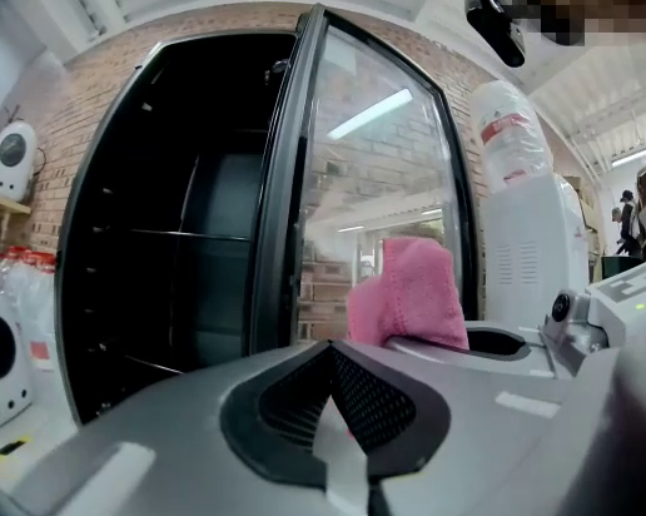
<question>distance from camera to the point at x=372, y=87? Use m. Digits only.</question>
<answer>0.252</answer>
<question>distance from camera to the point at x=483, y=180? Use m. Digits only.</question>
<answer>0.730</answer>
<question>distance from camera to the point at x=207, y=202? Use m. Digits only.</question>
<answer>0.484</answer>
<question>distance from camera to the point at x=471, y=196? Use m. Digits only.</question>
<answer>0.295</answer>
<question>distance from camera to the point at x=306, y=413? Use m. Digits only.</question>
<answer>0.083</answer>
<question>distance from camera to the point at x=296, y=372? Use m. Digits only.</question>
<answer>0.076</answer>
